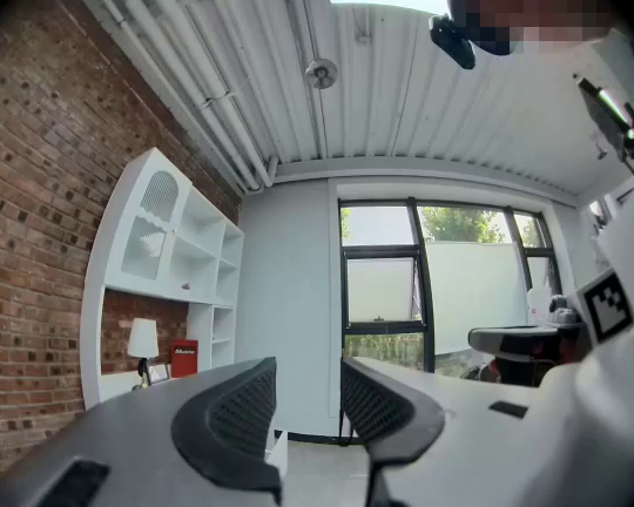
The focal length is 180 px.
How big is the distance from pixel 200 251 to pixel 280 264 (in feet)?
2.67

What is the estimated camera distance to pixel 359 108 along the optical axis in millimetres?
1445

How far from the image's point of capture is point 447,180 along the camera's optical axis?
1.88 meters

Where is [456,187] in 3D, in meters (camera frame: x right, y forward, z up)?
(1.718, 1.861, 0.852)

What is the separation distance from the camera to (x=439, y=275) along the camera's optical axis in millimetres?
1852

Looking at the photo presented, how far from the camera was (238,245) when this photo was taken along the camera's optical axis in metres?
1.50

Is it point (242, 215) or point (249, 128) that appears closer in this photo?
point (249, 128)

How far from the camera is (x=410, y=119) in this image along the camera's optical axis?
1479mm

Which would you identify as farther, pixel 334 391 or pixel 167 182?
pixel 334 391

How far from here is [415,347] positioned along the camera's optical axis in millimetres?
1649

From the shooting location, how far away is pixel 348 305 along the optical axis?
1.88 metres

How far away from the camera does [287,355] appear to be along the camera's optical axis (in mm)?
1426

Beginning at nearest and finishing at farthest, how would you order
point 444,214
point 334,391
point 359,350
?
point 334,391
point 359,350
point 444,214

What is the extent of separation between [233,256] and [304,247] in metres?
0.69

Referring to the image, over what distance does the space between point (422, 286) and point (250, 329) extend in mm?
1861

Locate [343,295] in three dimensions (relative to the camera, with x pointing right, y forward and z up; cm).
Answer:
(28.2, 183.5, -43.9)

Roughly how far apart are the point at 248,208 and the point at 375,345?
2.14m

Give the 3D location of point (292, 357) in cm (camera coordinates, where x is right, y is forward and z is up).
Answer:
(-21.0, 141.7, -92.7)

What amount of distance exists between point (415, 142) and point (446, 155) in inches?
19.18

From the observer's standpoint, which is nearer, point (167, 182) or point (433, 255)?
point (167, 182)

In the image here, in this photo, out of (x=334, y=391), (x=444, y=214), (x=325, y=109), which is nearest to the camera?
(x=334, y=391)

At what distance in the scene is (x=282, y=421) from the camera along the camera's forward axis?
1207mm

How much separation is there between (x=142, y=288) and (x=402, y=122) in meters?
2.40
